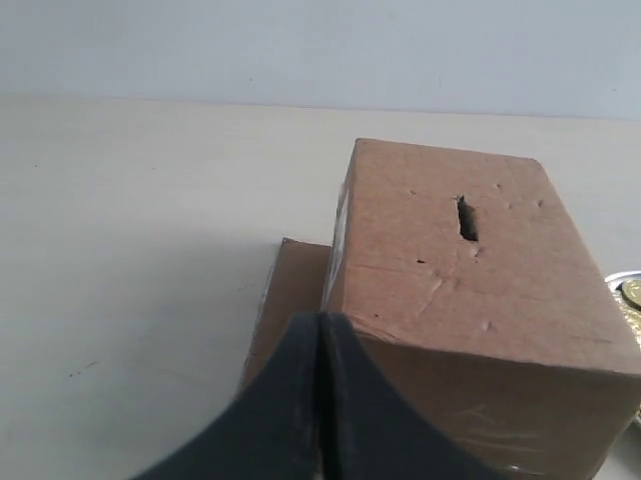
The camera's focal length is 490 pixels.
The spot at column 379, row 383 lies at roughly 8.4 centimeters from the camera.
Of the spot at column 306, row 267 and the spot at column 167, row 57, the more distant from the viewpoint is the spot at column 167, row 57.
The straight-line distance between the spot at column 306, row 267 and the spot at column 258, row 32 is 34.1 centimeters.
Behind the spot at column 542, row 277, at a greater camera distance, sits the spot at column 276, row 171, by 26.8 centimeters.
The spot at column 258, row 32 has a depth from the camera of 60.2 centimeters.
